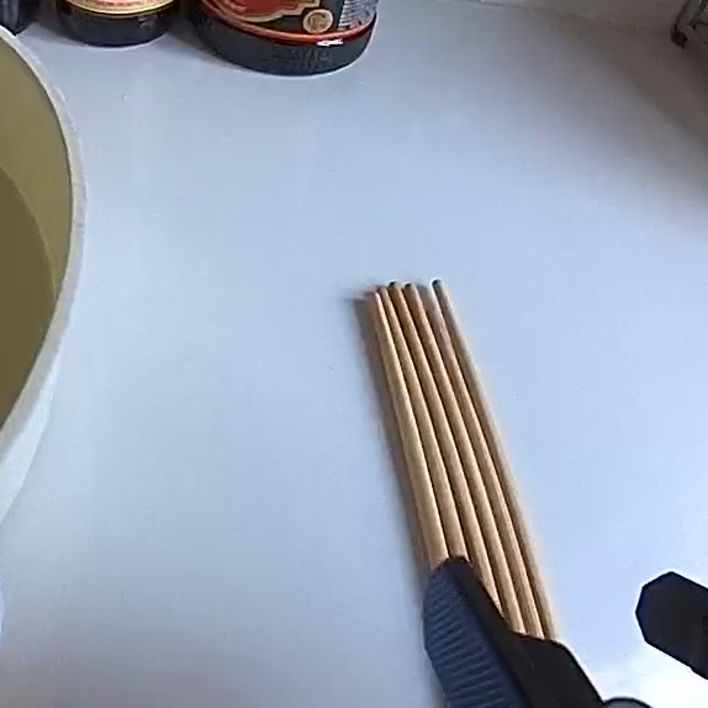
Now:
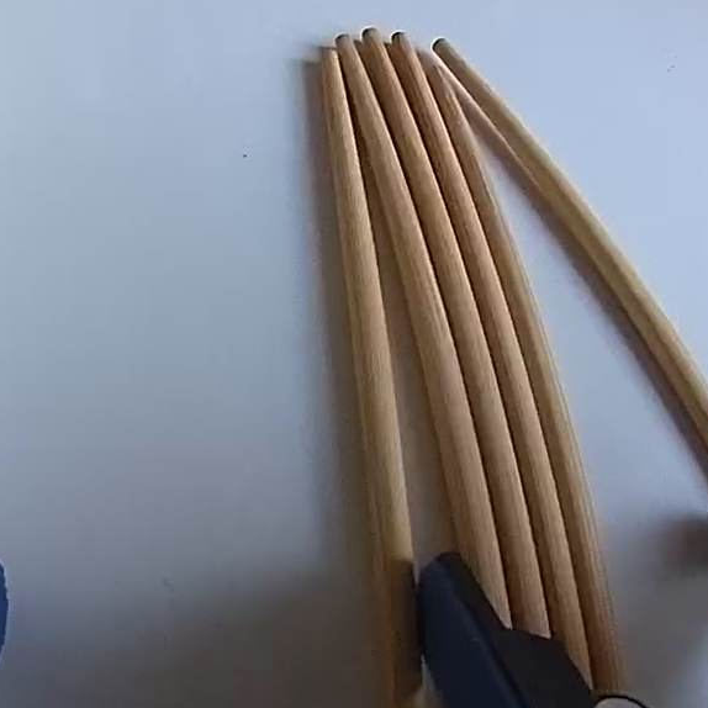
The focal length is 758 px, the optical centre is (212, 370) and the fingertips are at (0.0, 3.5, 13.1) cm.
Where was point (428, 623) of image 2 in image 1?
[434, 627]
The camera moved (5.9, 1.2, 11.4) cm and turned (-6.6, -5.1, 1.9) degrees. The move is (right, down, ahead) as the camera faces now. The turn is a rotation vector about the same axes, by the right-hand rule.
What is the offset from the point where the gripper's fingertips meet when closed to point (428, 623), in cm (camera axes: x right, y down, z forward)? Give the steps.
In image 1: (434, 627)
Lens distortion: too large to triangulate
Estimated depth ≈ 11.1 cm
Right of the camera ≈ 3.4 cm
Down from the camera ≈ 4.0 cm
Offset = (right, down, depth) - fingertips = (3.4, 4.0, 11.1) - (0.0, 3.5, 13.1) = (3.4, 0.5, -2.0) cm
If I closed now, would that point be between the fingertips? maybe
